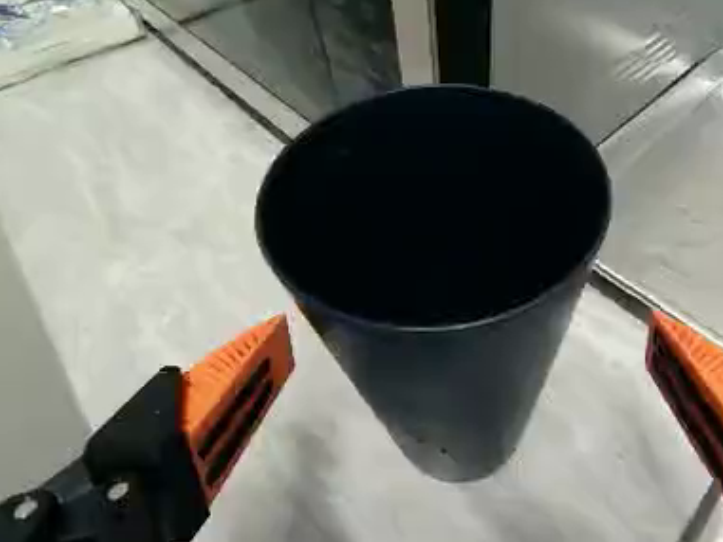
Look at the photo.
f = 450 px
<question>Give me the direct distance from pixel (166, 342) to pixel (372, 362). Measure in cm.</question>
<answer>23.3 centimeters</answer>
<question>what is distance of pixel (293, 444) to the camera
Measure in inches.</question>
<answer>10.1 inches</answer>
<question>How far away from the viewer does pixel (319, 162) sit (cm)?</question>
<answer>14.0 centimeters</answer>
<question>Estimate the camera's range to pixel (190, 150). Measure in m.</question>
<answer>0.422 meters</answer>
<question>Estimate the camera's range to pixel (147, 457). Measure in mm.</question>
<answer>123 millimeters</answer>
